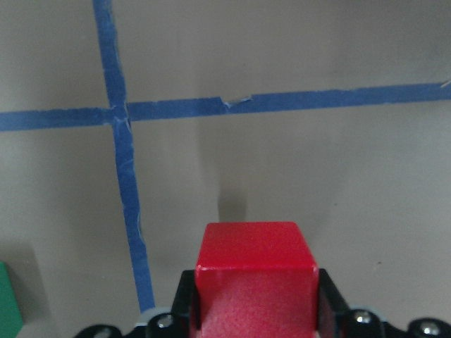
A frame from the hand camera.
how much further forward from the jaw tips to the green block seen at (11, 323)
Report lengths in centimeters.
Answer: About 2.9cm along the axis.
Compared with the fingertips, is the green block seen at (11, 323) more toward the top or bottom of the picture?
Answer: The green block seen at (11, 323) is nearer the bottom of the picture than the fingertips.
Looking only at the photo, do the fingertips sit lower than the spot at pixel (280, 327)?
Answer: No.
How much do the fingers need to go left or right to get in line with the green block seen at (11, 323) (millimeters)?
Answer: 142mm to the left to line up with the green block seen at (11, 323).
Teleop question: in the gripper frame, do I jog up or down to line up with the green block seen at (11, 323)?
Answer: To aim directly at the green block seen at (11, 323), the end effector must shift, in its own frame, down.
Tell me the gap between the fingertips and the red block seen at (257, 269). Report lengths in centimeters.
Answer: Roughly 3.2cm.
